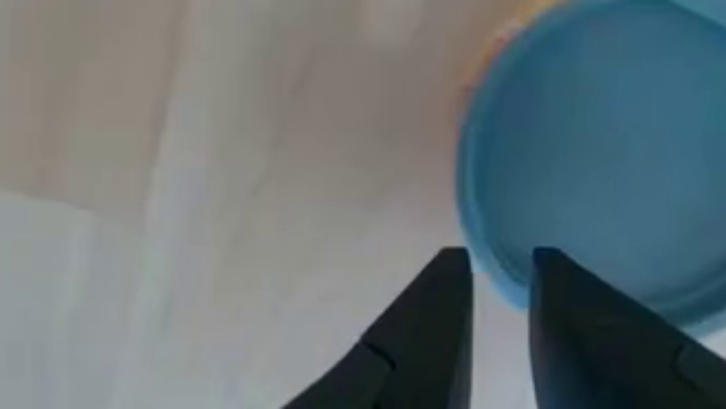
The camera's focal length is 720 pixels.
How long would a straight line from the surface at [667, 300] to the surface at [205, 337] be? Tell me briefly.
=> Close to 10.1 centimeters.
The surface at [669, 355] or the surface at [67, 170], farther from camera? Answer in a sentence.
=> The surface at [67, 170] is further away.
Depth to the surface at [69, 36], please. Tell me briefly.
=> Close to 15.1 centimeters.
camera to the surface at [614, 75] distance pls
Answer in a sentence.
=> Its depth is about 11.4 centimeters.
